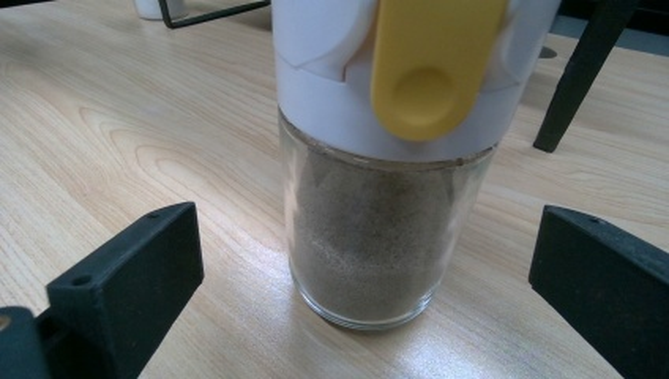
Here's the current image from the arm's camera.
Need to know how much deeper the spot at (306, 322) is than the spot at (321, 232). Tell me briefly.
Just about 32 millimeters.

What's the camera's distance to the brown-powder jar located at (387, 229)? Answer in a sentence. It may not be in the frame, in which case answer "null".
It's roughly 91 millimeters from the lens.

Determine the distance from the spot at (108, 125) to the spot at (486, 299). Tell me briefly.
Best guess: 249 millimeters.

